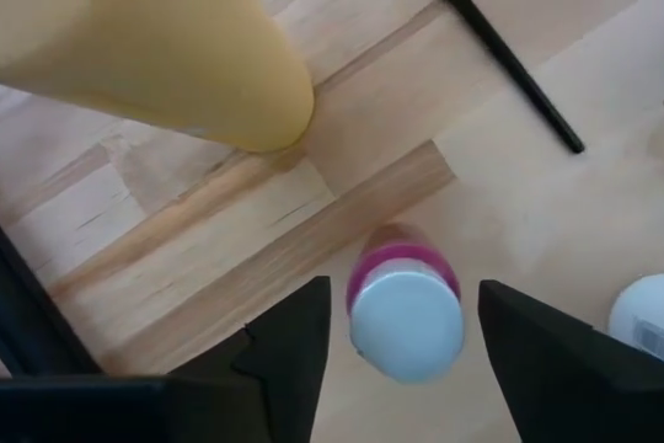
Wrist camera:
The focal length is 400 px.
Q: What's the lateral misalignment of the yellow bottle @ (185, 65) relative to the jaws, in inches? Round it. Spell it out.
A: Left by two inches.
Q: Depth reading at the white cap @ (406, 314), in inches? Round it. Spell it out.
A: Four inches.
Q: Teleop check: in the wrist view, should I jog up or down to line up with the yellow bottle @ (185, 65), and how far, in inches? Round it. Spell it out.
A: Up by two inches.
